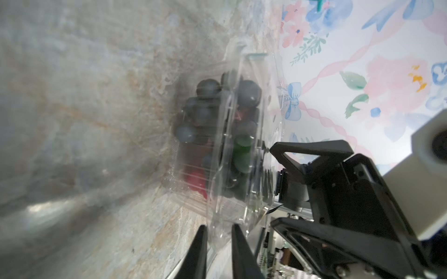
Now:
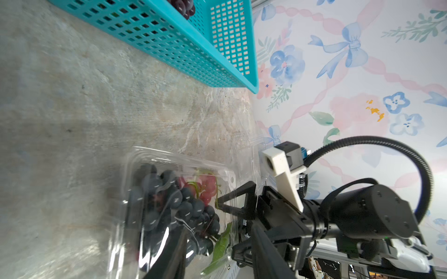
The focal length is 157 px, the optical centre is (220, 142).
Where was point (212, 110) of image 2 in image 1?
[250, 32]
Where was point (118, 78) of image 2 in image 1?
out of view
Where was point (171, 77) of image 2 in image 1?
out of view
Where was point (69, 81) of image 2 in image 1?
out of view
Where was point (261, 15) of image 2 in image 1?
out of view
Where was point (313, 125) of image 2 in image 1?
[340, 88]
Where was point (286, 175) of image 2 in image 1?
moved
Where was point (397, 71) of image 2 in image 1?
out of view
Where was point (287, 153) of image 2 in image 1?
moved
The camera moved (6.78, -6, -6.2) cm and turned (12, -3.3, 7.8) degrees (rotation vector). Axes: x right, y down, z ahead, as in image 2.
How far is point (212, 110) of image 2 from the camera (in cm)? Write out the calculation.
Match in image 1: (250, 32)
Lens distortion: small, but non-square pixels can throw off triangulation
Depth by eye ≈ 37.1 cm
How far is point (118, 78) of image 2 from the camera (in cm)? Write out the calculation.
Match in image 1: out of view, so can't triangulate
Depth by eye ≈ 18.6 cm
